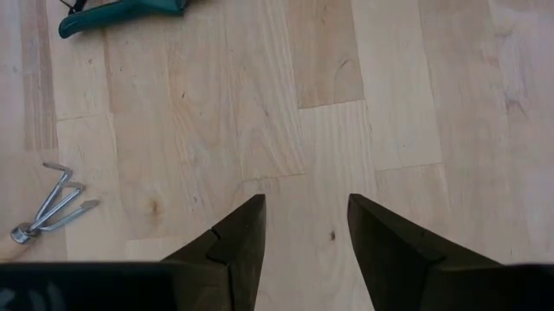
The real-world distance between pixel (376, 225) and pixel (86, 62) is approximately 24.6 centimeters.
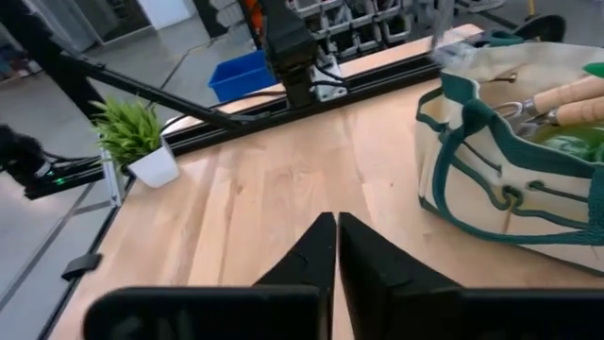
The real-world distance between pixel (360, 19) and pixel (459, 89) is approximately 206.2 centimeters.
